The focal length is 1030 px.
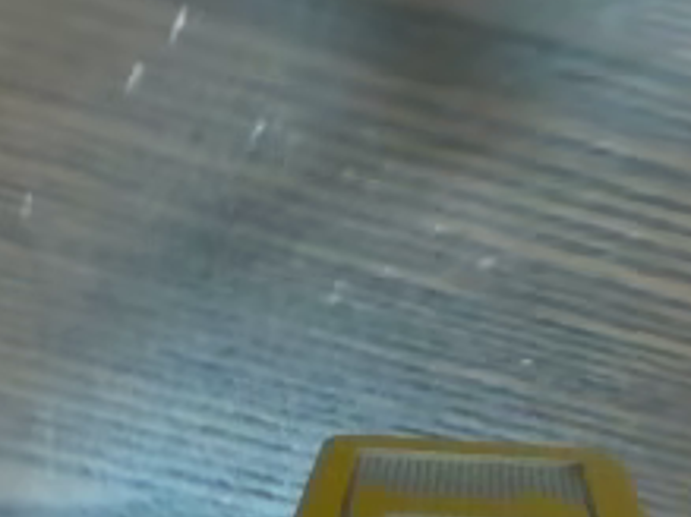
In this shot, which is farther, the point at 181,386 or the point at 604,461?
the point at 181,386

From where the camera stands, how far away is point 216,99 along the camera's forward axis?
0.522 ft

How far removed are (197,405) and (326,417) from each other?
0.071ft

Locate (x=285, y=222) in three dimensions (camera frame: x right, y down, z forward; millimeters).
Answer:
(-9, -6, 164)

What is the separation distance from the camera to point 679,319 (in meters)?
0.163

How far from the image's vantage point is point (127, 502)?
180 millimetres

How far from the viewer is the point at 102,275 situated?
169 mm

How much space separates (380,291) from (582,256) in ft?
0.108

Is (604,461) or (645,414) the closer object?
(604,461)

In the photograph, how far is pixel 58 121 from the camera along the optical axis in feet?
0.531

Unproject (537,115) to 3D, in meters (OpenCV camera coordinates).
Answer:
(0.030, -0.022, 0.155)

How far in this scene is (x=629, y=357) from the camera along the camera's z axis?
0.165 meters

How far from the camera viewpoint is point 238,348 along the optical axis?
0.170m

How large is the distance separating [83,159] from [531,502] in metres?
0.101

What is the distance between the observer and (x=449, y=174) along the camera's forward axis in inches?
6.27

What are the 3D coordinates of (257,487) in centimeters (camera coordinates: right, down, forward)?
(-1.5, 3.9, 17.7)

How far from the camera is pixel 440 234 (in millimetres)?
162

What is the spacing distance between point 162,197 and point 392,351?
0.044m

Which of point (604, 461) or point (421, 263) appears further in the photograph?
point (421, 263)

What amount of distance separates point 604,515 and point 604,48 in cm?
8.6
